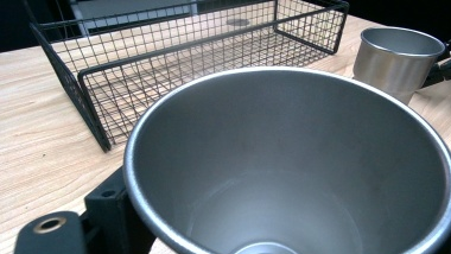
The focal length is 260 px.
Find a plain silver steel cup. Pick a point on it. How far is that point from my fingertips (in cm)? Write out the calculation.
Where the fingertips would meet: at (273, 159), depth ≈ 11.4 cm
Plain silver steel cup: at (391, 56), depth ≈ 23.4 cm
Ahead = object depth - fingertip depth = 23.4 - 11.4 = 12.0 cm
Right of the fingertips ≈ 11.8 cm
Down from the fingertips ≈ -8.6 cm
Straight-line distance = sqrt(ahead^2 + right^2 + down^2) = sqrt(12.0^2 + 11.8^2 + (-8.6)^2) = 18.9 cm
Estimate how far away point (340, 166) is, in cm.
11.2
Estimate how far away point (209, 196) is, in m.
0.12
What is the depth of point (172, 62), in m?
0.39
